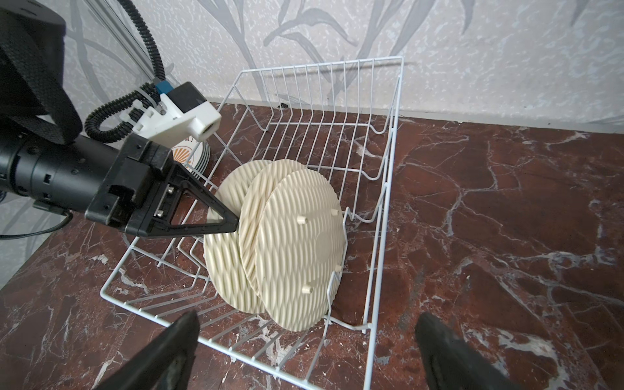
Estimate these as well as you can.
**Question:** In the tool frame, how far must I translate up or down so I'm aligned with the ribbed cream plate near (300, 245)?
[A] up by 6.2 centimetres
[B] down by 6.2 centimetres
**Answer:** B

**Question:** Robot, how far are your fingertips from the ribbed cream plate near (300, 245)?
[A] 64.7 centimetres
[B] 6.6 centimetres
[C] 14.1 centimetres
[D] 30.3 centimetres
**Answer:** C

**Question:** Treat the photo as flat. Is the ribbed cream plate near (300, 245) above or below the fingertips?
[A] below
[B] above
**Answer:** B

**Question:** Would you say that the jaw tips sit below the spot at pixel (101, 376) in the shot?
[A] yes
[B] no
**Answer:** B

